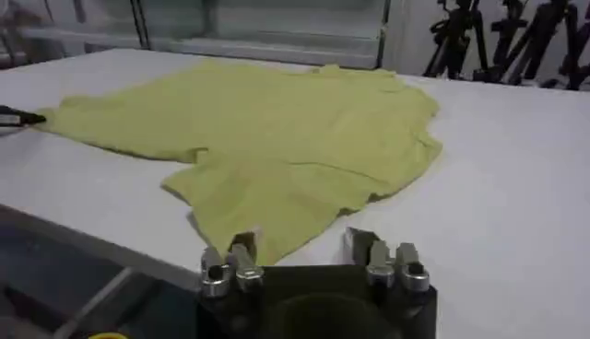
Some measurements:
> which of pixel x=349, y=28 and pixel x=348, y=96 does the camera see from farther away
pixel x=349, y=28
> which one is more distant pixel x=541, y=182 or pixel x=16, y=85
pixel x=16, y=85
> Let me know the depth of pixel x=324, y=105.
approx. 43.1 cm
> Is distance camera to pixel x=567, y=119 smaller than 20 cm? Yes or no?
no
